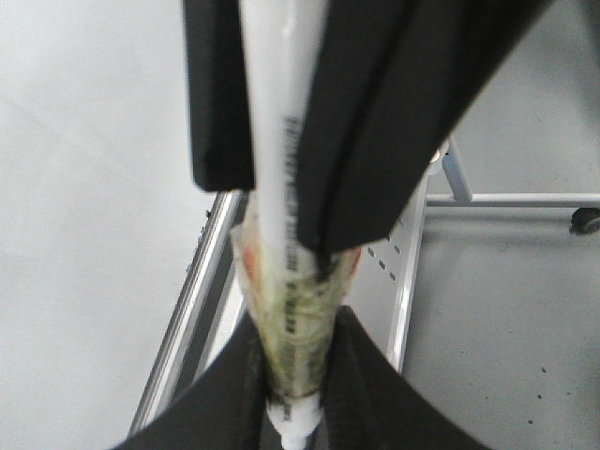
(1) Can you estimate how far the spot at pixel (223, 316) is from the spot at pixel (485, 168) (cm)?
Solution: 104.4
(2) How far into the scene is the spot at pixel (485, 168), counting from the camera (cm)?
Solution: 120.1
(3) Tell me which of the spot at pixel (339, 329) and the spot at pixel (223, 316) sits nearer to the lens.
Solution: spot at pixel (339, 329)
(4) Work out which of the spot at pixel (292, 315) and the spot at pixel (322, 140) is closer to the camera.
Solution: spot at pixel (322, 140)
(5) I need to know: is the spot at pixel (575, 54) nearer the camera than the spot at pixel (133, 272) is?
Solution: No.
